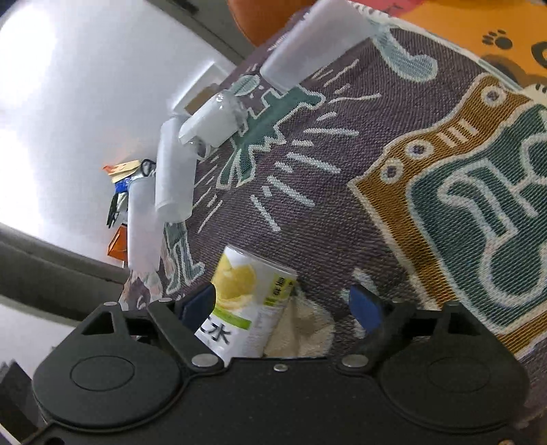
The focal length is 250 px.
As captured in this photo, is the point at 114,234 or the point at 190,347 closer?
the point at 190,347

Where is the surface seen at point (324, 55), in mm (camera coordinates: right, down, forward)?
(55, -212, 262)

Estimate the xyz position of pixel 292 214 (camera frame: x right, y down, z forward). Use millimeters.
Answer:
(11, -11, 238)

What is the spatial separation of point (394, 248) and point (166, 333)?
5.82 inches

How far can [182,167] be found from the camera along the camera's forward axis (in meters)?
0.363

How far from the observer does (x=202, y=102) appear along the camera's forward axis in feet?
5.054

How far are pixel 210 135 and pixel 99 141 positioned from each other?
71.76 inches

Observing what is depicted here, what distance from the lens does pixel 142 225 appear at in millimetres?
370

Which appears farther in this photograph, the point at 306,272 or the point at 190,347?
the point at 306,272

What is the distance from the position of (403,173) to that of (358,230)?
55 millimetres

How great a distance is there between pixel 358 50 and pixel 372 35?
0.092 feet

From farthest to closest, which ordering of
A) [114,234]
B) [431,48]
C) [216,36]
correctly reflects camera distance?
[114,234]
[216,36]
[431,48]

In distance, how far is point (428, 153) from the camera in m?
0.156

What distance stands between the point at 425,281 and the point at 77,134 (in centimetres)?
219.6

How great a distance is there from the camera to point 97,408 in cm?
3.1

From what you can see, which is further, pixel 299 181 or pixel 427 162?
pixel 299 181

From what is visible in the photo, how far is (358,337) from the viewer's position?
6.24 inches

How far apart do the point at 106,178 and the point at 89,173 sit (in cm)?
17.2

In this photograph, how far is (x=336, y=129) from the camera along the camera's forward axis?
23.3cm

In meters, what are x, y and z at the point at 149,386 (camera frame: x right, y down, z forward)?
(-0.029, 0.036, 0.043)

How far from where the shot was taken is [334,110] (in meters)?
0.240

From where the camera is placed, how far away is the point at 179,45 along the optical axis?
1.232 m

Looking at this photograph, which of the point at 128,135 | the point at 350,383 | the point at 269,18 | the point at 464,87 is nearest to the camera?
the point at 350,383
